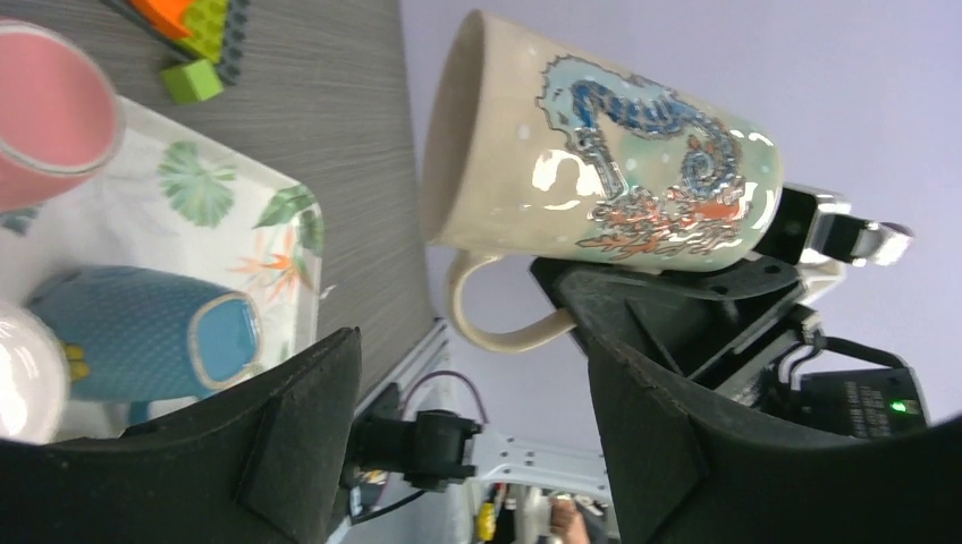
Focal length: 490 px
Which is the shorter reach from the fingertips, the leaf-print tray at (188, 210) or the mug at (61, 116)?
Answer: For the leaf-print tray at (188, 210) versus the mug at (61, 116), the item nearer the tool tip is the mug.
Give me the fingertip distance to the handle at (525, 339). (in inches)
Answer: The distance from the fingertips to the handle at (525, 339) is 3.1 inches.
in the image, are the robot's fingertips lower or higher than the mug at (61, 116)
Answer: The robot's fingertips are lower in the image.
